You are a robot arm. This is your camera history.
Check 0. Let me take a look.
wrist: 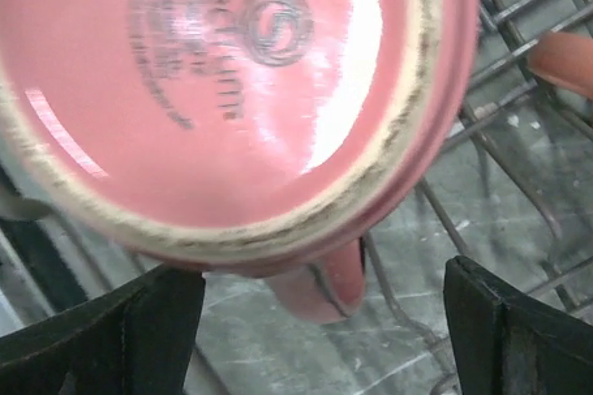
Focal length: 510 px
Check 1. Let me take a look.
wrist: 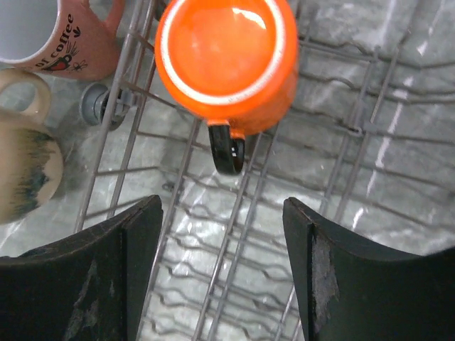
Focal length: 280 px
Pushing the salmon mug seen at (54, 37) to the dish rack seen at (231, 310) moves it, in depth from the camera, farther
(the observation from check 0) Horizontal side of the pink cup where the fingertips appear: right
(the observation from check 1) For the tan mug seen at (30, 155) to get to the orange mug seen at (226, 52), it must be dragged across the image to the right.
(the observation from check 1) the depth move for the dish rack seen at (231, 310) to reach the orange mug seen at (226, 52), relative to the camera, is closer
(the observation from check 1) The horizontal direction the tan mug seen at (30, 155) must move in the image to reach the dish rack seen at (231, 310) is right.
